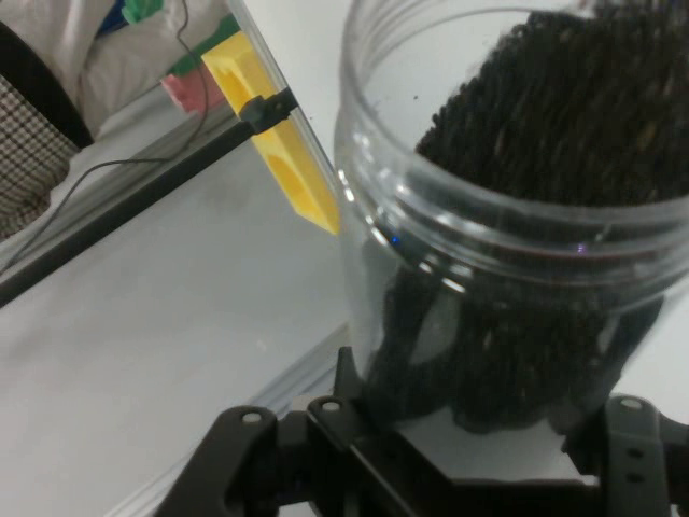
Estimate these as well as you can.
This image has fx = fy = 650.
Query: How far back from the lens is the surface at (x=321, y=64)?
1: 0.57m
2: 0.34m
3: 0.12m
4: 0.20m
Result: 1
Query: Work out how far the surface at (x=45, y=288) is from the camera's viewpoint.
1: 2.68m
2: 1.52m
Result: 2
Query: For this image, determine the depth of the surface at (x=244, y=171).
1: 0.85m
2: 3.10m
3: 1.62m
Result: 3
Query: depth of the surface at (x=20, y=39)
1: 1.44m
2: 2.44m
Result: 1
